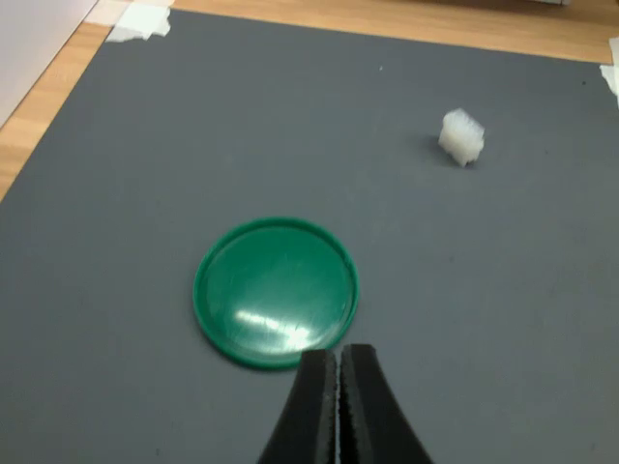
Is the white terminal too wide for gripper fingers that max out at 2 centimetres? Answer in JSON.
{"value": true}
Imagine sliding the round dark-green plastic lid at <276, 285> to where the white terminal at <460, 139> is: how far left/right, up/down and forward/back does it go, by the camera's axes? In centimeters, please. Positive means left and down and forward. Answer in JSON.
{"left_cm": -11.1, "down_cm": -8.6, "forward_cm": 4.5}
